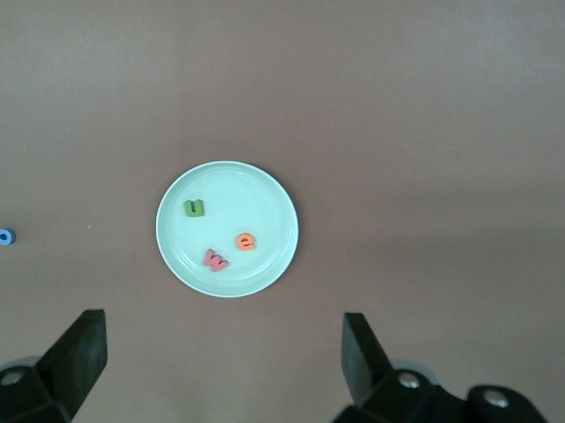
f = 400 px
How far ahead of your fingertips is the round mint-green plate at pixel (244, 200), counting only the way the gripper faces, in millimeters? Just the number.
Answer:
407
